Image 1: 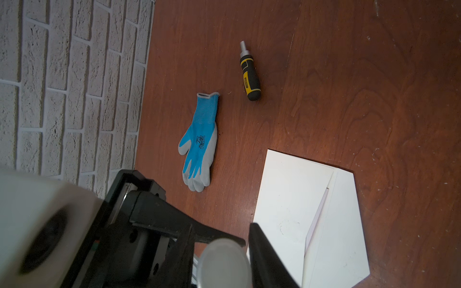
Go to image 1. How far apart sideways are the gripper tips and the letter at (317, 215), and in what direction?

0.152 metres to the right

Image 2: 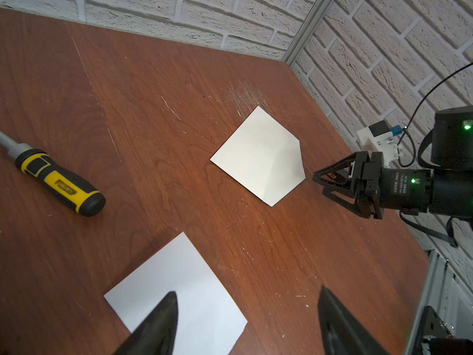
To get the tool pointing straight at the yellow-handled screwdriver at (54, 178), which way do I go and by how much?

0.188 metres to the left / 0.006 metres up

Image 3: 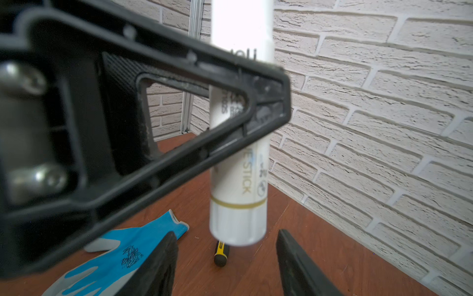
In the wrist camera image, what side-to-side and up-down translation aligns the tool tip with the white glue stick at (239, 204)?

0.006 metres to the right / 0.041 metres up

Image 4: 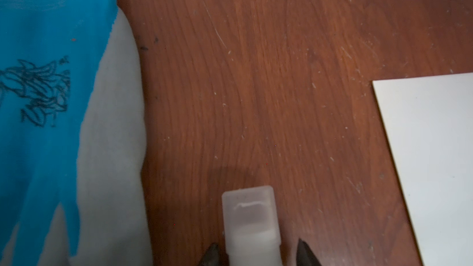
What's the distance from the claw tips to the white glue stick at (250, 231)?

Roughly 0.019 metres

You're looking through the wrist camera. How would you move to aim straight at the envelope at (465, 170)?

0.147 metres to the right / 0.010 metres up

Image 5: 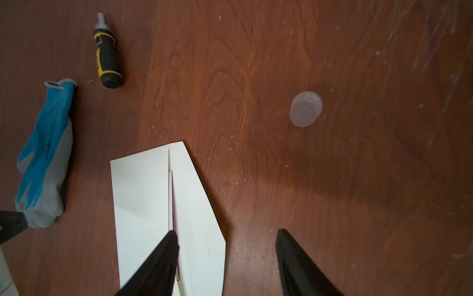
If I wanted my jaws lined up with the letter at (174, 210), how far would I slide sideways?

0.063 metres to the left

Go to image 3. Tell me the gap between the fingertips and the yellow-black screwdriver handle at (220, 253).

Roughly 0.275 metres

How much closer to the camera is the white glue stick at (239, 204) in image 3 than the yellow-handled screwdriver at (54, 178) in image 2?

0.132 metres

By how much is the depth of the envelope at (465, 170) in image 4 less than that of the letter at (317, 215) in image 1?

0.114 metres

